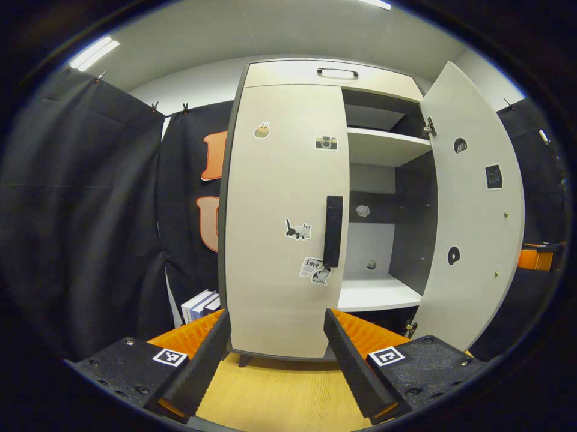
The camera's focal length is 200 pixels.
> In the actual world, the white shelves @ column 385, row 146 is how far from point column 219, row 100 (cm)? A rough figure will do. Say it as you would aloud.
One hundred nine centimetres
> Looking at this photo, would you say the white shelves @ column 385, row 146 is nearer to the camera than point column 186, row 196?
Yes
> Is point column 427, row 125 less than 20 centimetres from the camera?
No
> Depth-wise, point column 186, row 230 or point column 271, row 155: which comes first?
Point column 271, row 155
